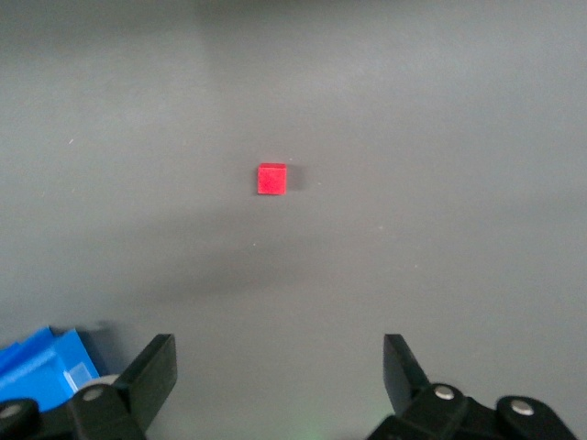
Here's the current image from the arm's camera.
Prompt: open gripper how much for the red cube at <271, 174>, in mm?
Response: 36 millimeters.

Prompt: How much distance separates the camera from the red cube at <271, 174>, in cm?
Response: 47 centimeters.

